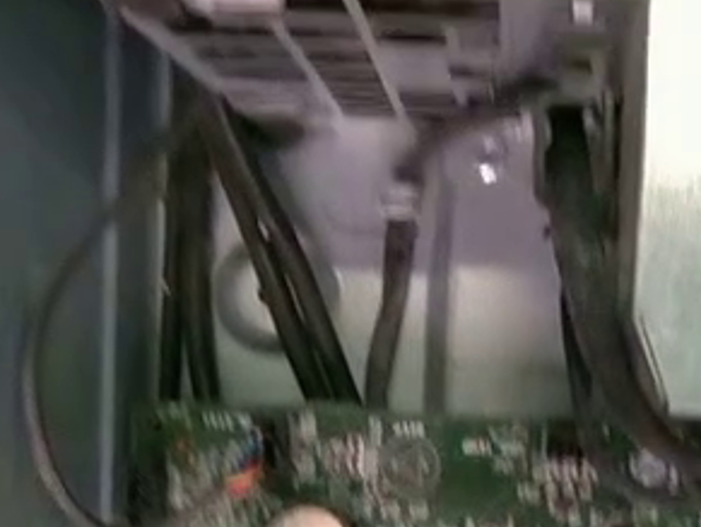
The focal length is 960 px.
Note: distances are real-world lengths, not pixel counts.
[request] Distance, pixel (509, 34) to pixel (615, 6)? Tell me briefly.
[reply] Best guess: 2.2cm.
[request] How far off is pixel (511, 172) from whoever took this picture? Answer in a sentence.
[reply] It's about 21.5cm away.
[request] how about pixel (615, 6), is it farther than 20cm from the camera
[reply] no
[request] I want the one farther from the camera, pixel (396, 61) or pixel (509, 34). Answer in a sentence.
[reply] Pixel (396, 61) is more distant.
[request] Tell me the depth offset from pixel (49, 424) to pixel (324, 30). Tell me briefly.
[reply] Close to -2.6cm.
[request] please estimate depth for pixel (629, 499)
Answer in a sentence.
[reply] I'd estimate 19.4cm.
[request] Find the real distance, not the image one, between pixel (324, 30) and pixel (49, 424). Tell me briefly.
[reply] roughly 8.6cm
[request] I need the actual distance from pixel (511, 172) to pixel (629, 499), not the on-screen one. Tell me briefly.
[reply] approx 7.7cm
